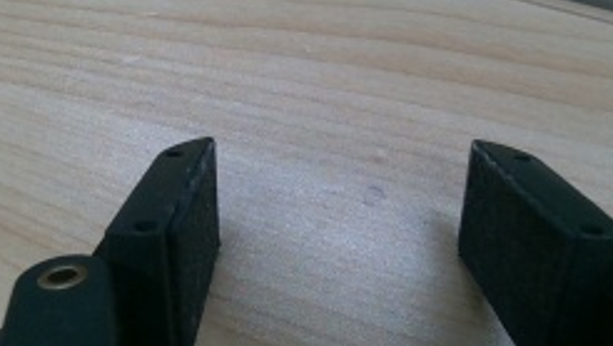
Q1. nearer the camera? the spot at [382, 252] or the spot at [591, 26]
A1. Of the spot at [382, 252] and the spot at [591, 26], the shallower in depth is the spot at [382, 252].

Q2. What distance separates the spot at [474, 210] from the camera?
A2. Measured from the camera, the spot at [474, 210] is 90 millimeters away.

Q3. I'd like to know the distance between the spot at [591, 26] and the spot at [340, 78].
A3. In the real scene, the spot at [591, 26] and the spot at [340, 78] are separated by 67 millimeters, point to point.

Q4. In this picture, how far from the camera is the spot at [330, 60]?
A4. The range from the camera to the spot at [330, 60] is 131 millimeters.

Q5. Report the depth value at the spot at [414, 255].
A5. The estimated depth of the spot at [414, 255] from the camera is 108 millimeters.

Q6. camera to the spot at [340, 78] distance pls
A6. Looking through the camera, the spot at [340, 78] is about 128 millimeters away.

